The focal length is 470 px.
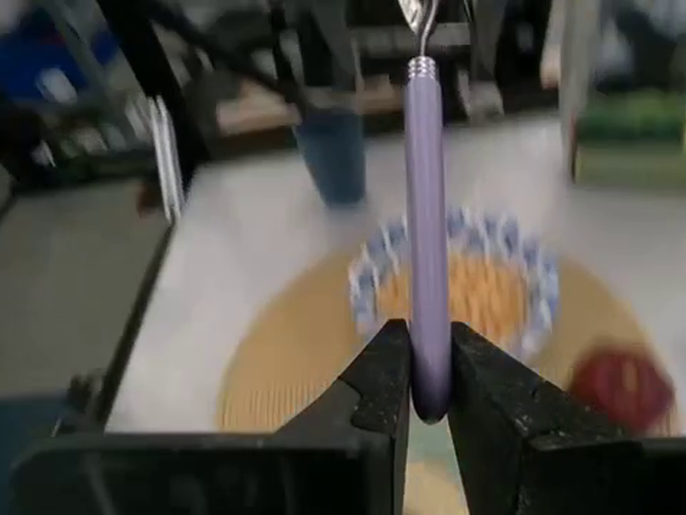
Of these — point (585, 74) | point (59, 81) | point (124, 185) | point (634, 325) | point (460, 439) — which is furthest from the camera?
point (59, 81)

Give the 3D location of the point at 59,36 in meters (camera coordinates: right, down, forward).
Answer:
(-1.242, -0.972, 2.176)

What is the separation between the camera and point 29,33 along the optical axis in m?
2.354

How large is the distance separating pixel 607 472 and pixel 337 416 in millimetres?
34

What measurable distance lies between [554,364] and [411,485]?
156 millimetres

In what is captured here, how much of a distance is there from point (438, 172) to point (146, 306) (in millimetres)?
480

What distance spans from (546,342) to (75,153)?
72.9 centimetres

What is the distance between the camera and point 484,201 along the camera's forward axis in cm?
52.1

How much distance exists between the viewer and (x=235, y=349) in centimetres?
44.5

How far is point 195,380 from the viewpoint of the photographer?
432 millimetres

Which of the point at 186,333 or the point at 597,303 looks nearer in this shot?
the point at 597,303

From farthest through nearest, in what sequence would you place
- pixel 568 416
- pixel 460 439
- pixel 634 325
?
pixel 634 325 → pixel 460 439 → pixel 568 416

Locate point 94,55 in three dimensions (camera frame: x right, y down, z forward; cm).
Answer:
(-111.6, -91.1, 221.5)

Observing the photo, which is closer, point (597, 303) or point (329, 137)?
point (597, 303)

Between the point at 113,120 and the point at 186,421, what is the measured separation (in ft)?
7.647

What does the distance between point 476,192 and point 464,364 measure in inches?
18.92

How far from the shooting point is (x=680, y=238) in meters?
0.427

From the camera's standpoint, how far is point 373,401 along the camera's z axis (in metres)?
0.067

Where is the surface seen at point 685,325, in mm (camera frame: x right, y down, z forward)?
(285, 56, 363)

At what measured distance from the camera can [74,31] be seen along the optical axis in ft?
6.986

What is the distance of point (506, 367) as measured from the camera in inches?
3.05

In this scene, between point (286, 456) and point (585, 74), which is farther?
point (585, 74)

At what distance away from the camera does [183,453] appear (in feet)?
0.115
